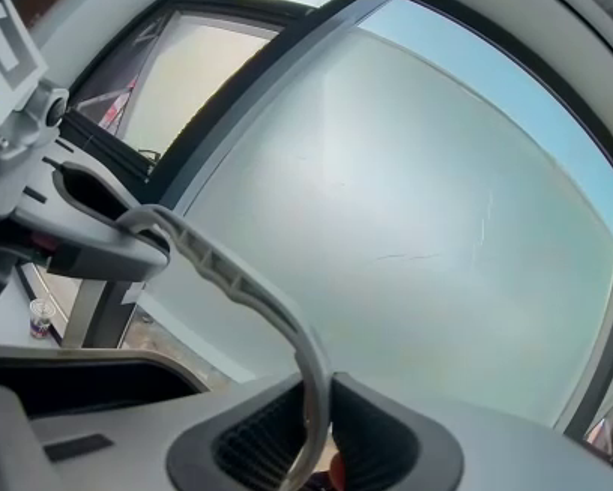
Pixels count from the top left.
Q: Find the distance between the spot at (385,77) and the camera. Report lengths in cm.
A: Around 66.4 cm.
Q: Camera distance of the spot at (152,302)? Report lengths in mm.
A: Around 613 mm.
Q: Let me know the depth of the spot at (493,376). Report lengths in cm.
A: Around 49.8 cm.
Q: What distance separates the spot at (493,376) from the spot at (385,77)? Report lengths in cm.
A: Around 104.3 cm.
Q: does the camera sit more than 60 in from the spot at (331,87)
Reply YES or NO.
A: NO.
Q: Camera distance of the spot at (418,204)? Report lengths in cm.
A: Around 59.2 cm.
